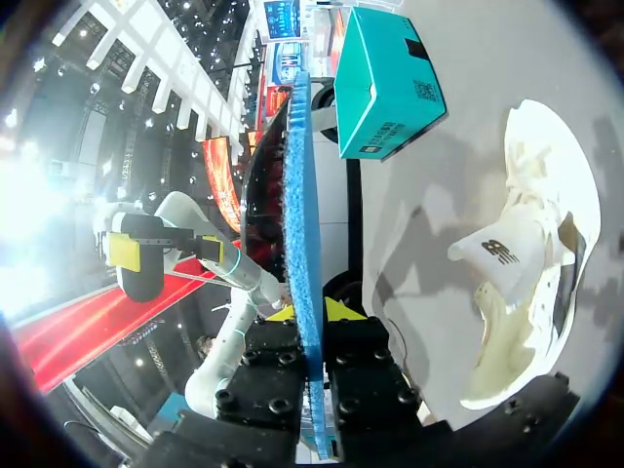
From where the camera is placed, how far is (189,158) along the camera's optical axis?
5841 mm

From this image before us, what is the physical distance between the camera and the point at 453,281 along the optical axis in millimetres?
296

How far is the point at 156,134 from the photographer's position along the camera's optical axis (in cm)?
421.5

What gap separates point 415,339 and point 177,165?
710.2cm

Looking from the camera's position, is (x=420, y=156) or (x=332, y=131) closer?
(x=420, y=156)

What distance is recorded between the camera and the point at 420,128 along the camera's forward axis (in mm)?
355

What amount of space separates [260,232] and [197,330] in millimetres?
6004

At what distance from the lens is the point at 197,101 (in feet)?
18.165

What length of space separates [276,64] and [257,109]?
192.5 centimetres

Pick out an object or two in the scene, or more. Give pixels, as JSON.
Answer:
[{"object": "shoe", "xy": [527, 267]}, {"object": "insole", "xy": [300, 224]}]

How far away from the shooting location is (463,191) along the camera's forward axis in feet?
0.884

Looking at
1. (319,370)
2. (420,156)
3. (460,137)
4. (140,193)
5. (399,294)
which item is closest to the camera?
(319,370)

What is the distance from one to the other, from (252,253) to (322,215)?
1021mm

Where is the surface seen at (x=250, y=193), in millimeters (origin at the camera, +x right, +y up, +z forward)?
(-846, 392, 2531)

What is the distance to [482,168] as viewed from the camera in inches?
8.63

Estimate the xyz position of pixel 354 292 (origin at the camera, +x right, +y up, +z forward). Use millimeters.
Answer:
(494, -896, 2565)

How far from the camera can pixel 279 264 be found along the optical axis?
8.805 feet

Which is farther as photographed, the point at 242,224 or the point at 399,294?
the point at 242,224
